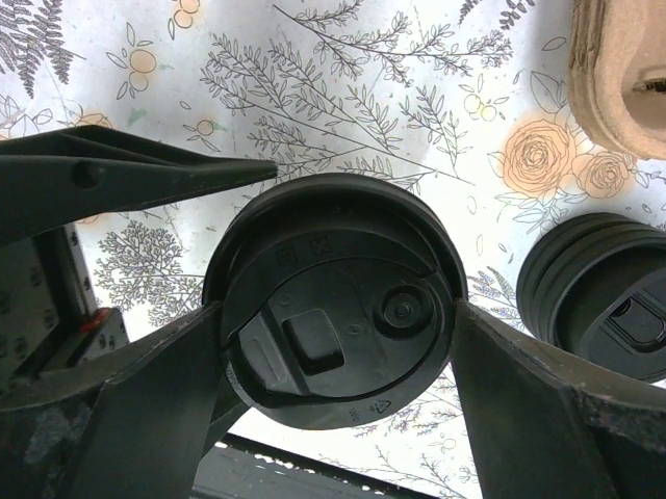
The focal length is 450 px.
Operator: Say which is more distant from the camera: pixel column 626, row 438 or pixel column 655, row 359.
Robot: pixel column 655, row 359
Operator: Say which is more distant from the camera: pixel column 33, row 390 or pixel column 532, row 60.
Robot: pixel column 532, row 60
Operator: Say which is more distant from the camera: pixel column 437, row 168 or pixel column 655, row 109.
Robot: pixel column 437, row 168
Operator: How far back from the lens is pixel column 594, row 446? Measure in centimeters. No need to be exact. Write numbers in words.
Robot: six centimetres
